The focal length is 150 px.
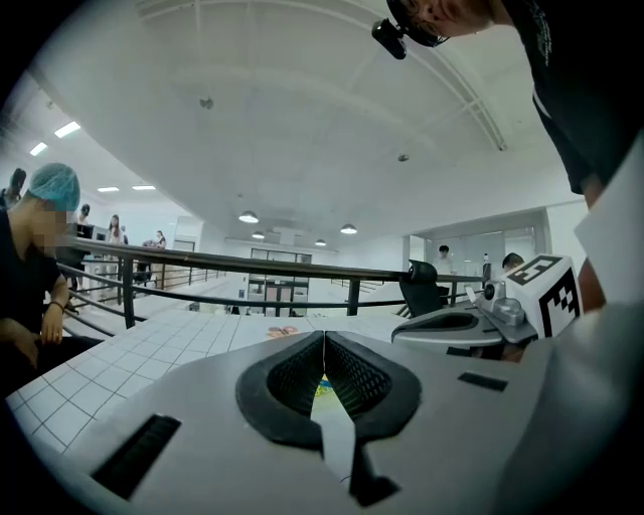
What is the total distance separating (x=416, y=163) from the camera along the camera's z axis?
284.6 centimetres

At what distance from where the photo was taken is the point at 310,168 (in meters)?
3.48

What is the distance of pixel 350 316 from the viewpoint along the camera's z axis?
2.629ft

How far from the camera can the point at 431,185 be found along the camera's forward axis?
10.689 feet

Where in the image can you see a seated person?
[35, 250]

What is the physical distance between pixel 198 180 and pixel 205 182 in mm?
294

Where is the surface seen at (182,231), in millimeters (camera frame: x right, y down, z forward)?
(-4656, -862, 3971)

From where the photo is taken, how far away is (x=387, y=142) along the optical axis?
246.5 centimetres

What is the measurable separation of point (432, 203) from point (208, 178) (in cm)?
584.0

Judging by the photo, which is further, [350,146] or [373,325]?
[350,146]

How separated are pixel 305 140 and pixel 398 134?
1.83 metres

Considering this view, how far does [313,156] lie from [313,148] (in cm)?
23.9

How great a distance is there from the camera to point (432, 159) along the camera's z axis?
8.506 feet

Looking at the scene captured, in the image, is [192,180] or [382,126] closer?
[382,126]

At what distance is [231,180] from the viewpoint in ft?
11.94

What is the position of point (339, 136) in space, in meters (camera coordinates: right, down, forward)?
(0.328, -2.382, 2.509)

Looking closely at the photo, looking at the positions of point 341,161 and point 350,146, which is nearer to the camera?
point 350,146

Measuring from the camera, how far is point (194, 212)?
130.77 inches
